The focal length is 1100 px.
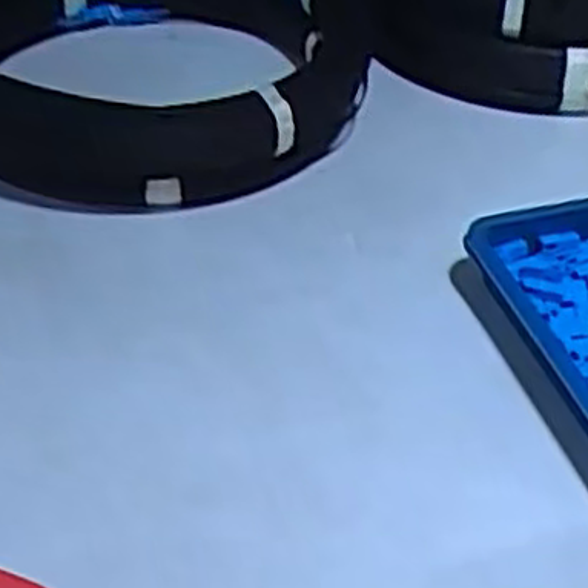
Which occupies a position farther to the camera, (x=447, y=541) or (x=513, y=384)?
(x=513, y=384)

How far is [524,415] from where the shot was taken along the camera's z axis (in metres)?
0.574

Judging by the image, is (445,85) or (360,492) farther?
(445,85)

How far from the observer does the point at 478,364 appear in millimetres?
601

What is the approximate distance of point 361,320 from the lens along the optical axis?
2.091 ft

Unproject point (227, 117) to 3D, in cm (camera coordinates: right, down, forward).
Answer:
(-3.8, -10.4, 67.3)

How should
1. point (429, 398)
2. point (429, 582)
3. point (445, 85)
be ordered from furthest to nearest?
point (445, 85) → point (429, 398) → point (429, 582)

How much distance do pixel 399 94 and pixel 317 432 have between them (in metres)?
0.372

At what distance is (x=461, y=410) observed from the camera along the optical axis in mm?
570

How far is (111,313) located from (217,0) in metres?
0.324

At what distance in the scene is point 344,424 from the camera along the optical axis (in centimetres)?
57.0

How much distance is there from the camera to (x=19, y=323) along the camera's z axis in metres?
0.647

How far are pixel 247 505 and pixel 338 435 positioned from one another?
63 millimetres

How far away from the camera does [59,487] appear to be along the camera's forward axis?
560 mm

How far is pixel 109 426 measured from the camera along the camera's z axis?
0.585 metres

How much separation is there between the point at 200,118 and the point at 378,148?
0.557ft

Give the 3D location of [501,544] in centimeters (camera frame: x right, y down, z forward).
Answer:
(9.8, 11.8, 50.9)

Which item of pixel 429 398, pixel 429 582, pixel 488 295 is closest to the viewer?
pixel 429 582

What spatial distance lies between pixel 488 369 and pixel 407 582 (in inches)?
5.80

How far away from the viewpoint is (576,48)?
0.769m

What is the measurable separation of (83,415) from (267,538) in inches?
5.32

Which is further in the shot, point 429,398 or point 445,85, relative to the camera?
point 445,85

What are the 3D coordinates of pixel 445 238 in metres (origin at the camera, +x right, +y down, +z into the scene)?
(0.097, -0.035, 0.701)
